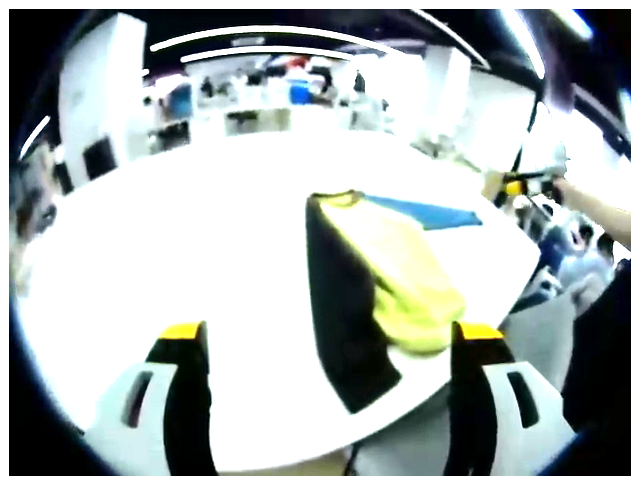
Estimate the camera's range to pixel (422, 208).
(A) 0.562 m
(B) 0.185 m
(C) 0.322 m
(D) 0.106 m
A
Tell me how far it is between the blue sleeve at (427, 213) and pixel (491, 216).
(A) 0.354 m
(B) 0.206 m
A
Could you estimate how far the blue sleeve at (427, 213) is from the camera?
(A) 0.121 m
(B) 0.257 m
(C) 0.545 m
C
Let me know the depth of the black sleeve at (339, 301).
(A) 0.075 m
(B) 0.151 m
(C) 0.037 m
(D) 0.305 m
D
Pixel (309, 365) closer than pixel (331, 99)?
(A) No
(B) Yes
B
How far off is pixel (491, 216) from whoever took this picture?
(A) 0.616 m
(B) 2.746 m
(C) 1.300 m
A
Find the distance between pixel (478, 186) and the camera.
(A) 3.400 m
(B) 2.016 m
B
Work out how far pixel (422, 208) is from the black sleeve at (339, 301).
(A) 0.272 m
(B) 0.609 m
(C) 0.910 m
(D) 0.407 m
D
